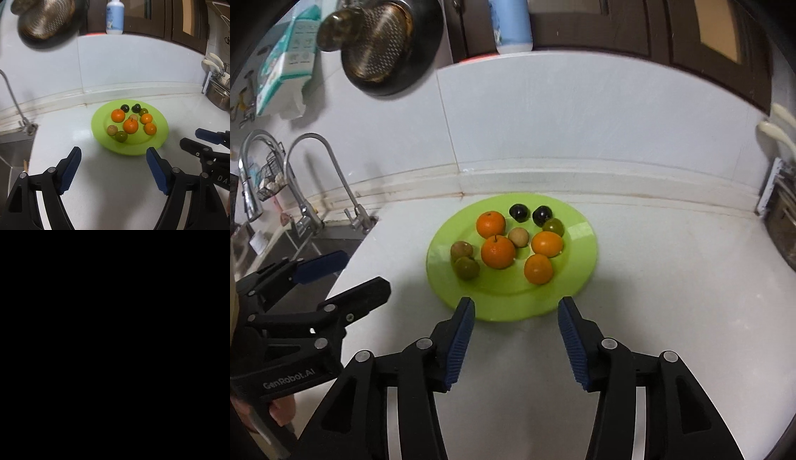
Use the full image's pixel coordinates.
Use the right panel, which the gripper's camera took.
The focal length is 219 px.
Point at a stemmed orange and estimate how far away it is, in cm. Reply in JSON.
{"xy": [498, 251], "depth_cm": 24.7}
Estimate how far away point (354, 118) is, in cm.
31.2
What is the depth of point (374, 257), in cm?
31.3
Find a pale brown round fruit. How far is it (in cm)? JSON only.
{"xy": [517, 236], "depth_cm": 27.3}
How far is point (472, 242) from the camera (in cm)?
30.2
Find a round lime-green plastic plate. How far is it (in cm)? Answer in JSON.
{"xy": [578, 230], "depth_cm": 28.0}
